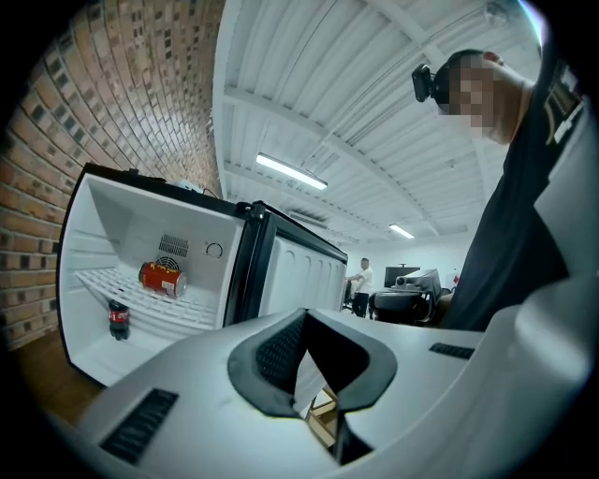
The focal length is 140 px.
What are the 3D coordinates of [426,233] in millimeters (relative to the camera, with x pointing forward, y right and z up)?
(3867, 4166, 56)

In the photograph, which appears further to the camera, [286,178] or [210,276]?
[286,178]

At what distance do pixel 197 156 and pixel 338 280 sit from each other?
1950mm

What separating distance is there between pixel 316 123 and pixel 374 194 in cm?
204.5

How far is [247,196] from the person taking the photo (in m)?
4.383

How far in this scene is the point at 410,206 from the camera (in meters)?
2.681

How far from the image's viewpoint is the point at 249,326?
0.228ft

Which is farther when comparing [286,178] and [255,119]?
[286,178]

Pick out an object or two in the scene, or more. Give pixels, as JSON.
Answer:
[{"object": "small dark cola bottle", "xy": [117, 318]}, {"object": "red can", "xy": [162, 277]}]

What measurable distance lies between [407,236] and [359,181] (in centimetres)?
267.9

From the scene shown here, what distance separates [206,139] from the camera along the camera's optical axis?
52.07 inches

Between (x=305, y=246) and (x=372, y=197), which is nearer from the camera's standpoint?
(x=305, y=246)

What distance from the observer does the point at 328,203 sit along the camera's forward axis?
12.816ft

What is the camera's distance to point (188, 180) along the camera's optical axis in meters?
1.320

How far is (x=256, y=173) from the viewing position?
10.111ft

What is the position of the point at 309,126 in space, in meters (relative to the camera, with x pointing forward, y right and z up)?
(1.587, 0.084, 1.431)

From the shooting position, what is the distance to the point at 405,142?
1.519m

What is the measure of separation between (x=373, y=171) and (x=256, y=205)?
2453mm
